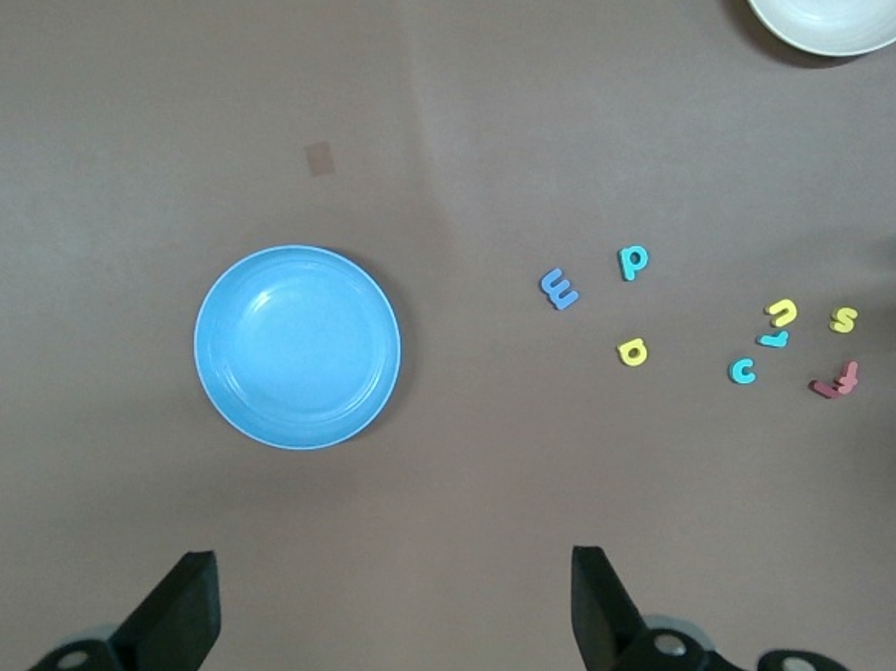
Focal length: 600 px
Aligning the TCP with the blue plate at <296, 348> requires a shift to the left.
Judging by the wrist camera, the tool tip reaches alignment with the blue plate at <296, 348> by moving up.
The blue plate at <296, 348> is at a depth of 23.2 inches.
